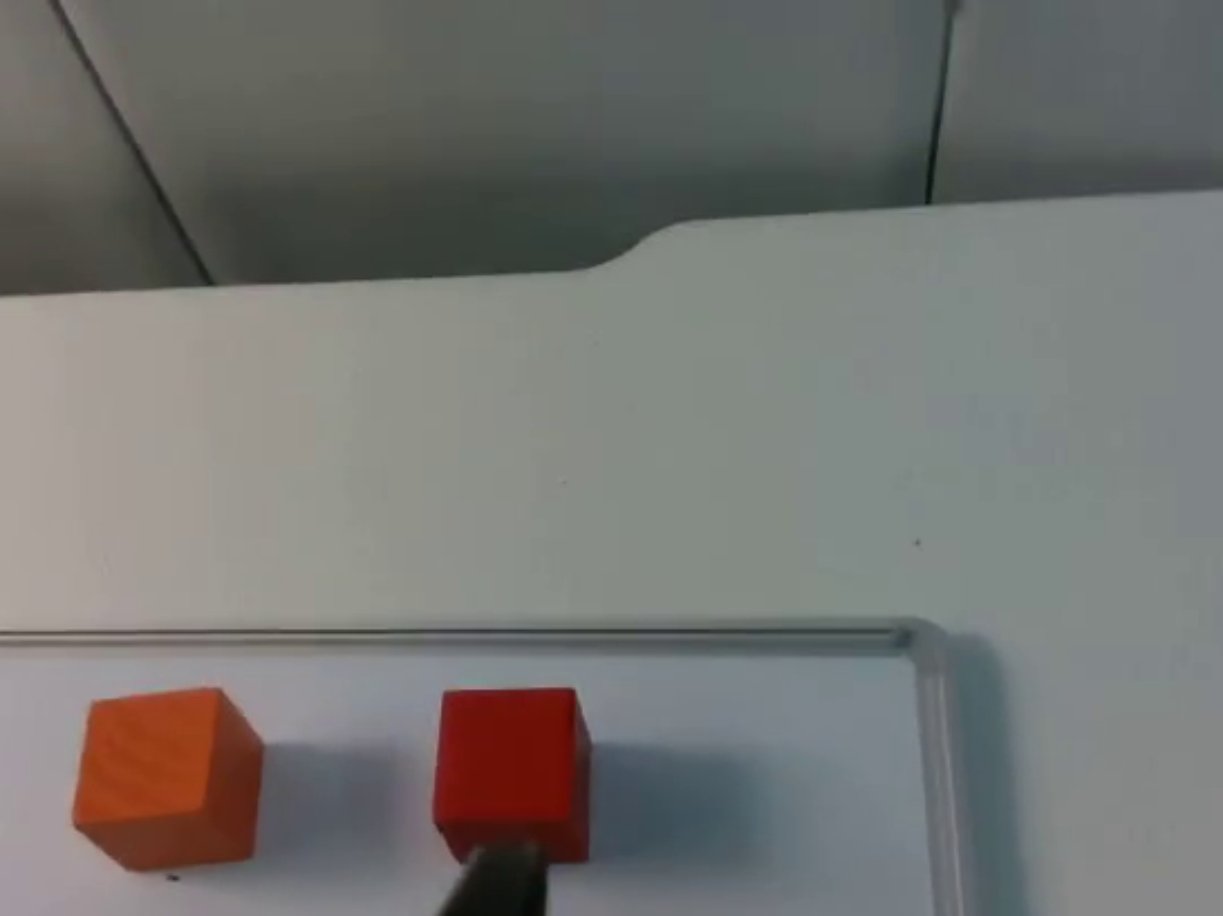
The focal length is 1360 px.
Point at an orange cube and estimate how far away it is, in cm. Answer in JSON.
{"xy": [166, 776], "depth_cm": 48.8}
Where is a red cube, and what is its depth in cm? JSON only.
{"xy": [511, 767], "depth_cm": 47.4}
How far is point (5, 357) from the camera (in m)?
0.688
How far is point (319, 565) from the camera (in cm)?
59.9
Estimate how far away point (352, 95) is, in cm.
65.8
